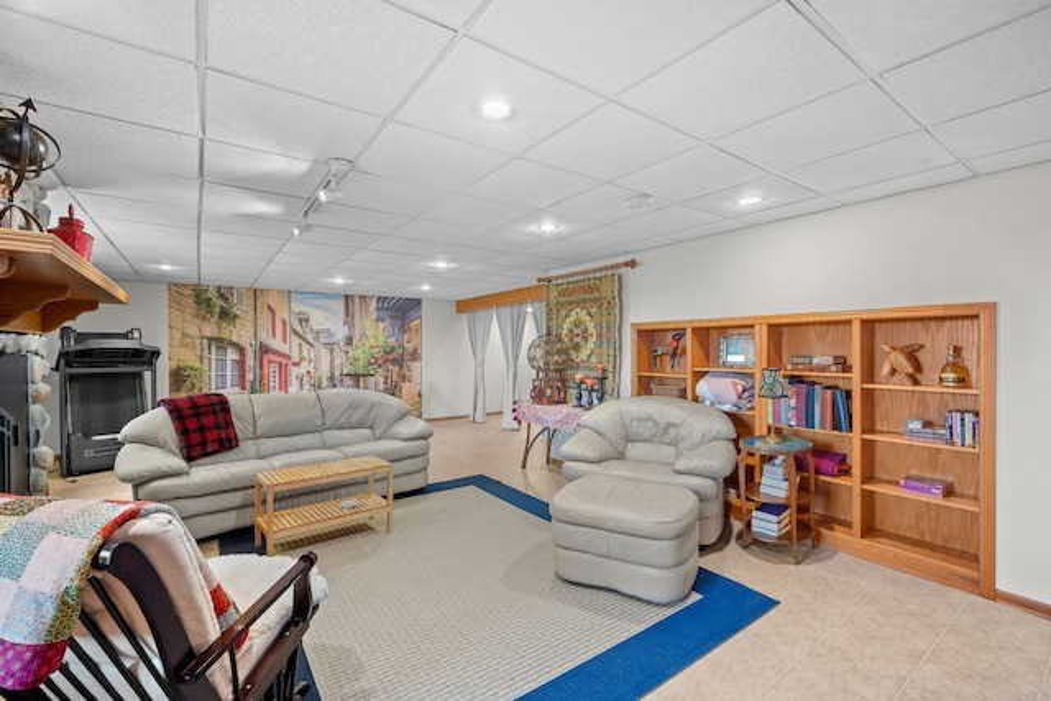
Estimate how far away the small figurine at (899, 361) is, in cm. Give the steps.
Opposite edges: (880, 368), (921, 368)
Actual span ≈ 26.0 cm
Span in pixels = 921 - 880 = 41 px
Focal length ≈ 480 px
Depth = focal length * actual span / span in pixels = 480 * 26.0 / 41 = 304.4 cm
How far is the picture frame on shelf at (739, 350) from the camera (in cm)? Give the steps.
Opposite edges: (718, 350), (755, 350)
Actual span ≈ 30.0 cm
Span in pixels = 755 - 718 = 37 px
Depth = focal length * actual span / span in pixels = 480 * 30.0 / 37 = 389.2 cm
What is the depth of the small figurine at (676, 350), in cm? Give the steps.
Opposite edges: (681, 331), (671, 369)
Actual span ≈ 36.6 cm
Span in pixels = sqrt((681 - 671)^2 + (369 - 331)^2) = 39 px
Depth = focal length * actual span / span in pixels = 480 * 36.6 / 39 = 450.5 cm
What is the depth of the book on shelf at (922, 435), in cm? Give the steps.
Opposite edges: (902, 432), (947, 436)
Actual span ≈ 27.8 cm
Span in pixels = sqrt((947 - 902)^2 + (436 - 432)^2) = 45 px
Depth = focal length * actual span / span in pixels = 480 * 27.8 / 45 = 296.5 cm
